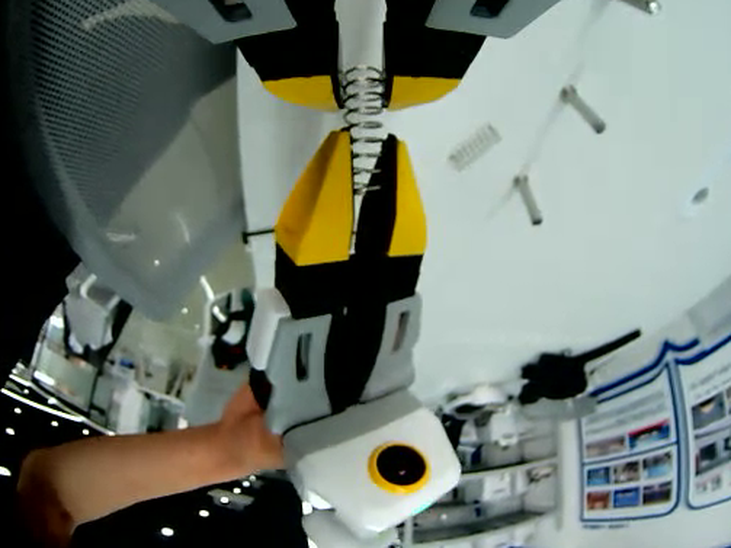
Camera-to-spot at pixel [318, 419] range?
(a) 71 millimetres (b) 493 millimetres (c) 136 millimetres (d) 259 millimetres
c

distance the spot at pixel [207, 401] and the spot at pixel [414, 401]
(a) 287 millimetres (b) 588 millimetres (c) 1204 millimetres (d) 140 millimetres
c

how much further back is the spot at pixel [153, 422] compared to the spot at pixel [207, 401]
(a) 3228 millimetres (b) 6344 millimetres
a

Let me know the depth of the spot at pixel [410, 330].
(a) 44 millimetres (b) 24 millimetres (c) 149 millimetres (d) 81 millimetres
c

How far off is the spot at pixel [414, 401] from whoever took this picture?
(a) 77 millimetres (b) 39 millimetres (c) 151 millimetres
c

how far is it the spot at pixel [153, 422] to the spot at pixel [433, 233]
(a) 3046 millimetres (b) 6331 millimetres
b

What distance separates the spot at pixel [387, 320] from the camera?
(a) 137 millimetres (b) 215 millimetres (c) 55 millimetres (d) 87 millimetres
a

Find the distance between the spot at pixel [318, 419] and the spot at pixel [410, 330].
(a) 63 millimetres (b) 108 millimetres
a

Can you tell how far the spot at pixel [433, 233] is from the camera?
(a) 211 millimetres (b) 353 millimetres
b

